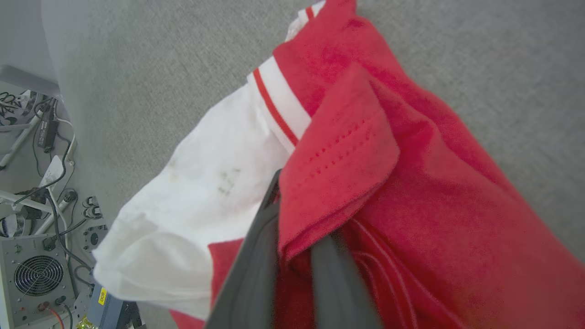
<question>How far is pixel 521,99 from me, looking through this camera?</question>
<answer>about 8.6 cm</answer>
<question>Depth reading at pixel 248,102?</question>
<answer>about 10.4 cm</answer>
<question>Estimate depth: pixel 371,53.</question>
<answer>about 9.1 cm</answer>
<question>I'd like the distance from the camera to pixel 273,144.</question>
<answer>about 10.1 cm</answer>
<question>Can you estimate how far pixel 521,99 is from pixel 498,176?</question>
<answer>about 3.6 cm</answer>
